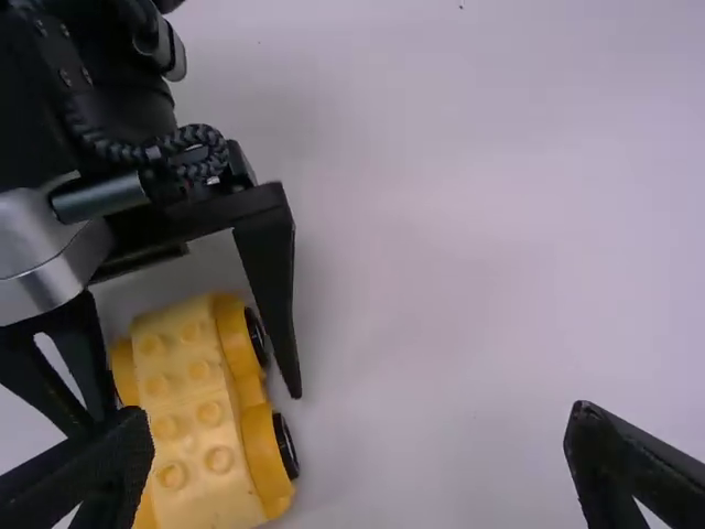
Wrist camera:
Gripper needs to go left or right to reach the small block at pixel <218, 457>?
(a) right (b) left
b

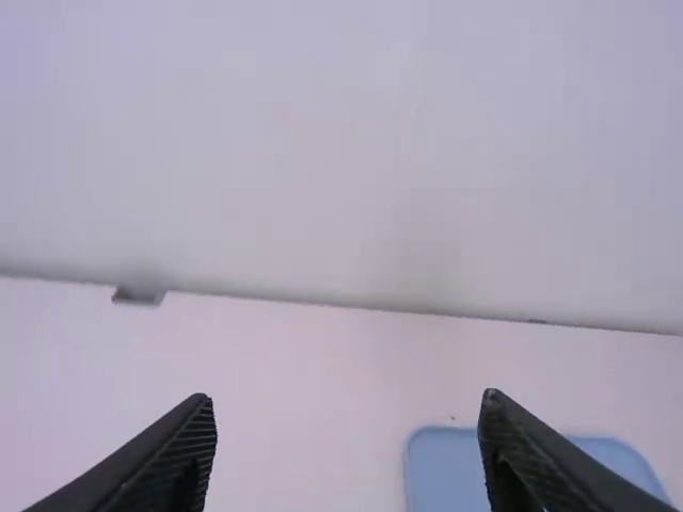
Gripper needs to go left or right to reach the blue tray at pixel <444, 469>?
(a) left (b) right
b

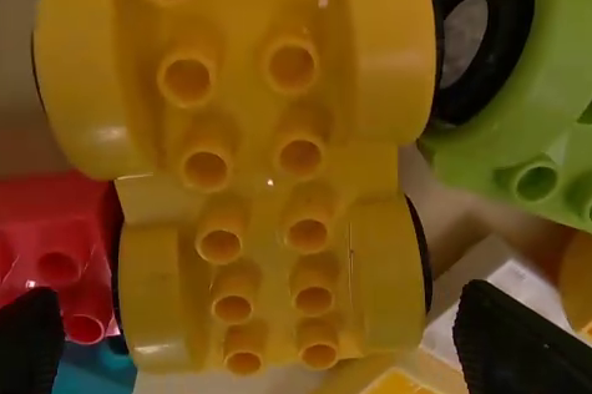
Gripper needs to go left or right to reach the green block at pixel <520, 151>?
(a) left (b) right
b

